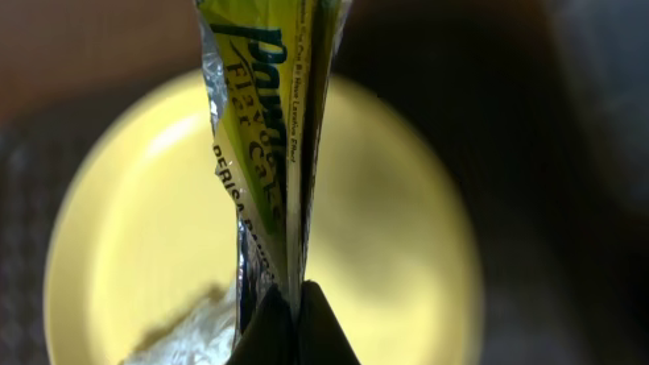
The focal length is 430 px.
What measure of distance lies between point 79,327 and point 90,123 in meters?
0.102

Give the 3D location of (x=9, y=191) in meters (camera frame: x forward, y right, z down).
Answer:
(0.218, -0.171, 0.005)

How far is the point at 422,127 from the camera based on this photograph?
18.0 cm

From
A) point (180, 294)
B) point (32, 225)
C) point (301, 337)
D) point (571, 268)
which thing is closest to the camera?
point (301, 337)

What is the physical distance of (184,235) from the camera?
0.192 metres

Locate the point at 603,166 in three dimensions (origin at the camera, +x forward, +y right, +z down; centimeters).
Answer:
(16.6, 10.3, -0.6)

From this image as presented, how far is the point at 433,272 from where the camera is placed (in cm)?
16.5

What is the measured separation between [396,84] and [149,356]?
0.158 meters

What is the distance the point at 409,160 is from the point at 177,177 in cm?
10.5

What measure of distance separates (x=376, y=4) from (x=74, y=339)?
0.673ft

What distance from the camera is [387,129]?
0.588 ft

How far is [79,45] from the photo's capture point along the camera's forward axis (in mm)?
227

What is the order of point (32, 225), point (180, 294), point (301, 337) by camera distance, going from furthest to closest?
point (32, 225), point (180, 294), point (301, 337)

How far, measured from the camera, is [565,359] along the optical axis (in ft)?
0.528

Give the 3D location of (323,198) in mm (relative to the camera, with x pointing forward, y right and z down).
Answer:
(181, -1, 7)

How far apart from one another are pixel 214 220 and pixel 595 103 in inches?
6.32

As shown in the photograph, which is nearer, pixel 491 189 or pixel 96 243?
pixel 491 189

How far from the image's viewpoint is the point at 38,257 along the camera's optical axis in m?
0.209

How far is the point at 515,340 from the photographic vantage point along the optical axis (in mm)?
165

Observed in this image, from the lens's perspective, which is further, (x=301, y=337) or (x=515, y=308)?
(x=515, y=308)

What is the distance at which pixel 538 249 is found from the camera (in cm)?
16.7

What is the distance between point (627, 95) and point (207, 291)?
0.184 meters
